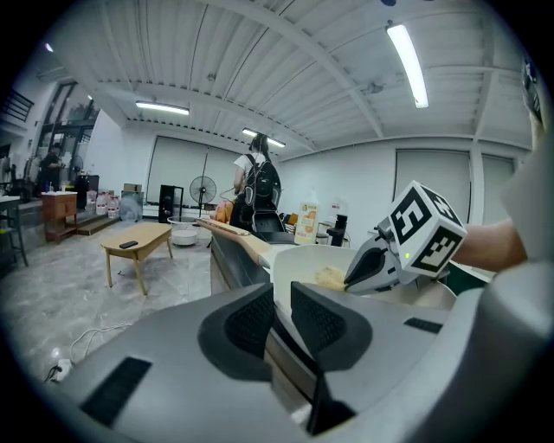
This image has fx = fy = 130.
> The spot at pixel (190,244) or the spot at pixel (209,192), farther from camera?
the spot at pixel (209,192)
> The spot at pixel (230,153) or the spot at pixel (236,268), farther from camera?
the spot at pixel (230,153)
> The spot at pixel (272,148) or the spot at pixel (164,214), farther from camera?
the spot at pixel (272,148)
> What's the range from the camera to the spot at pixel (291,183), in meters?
approximately 4.41 m
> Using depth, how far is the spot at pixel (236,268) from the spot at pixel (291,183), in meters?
approximately 4.34 m
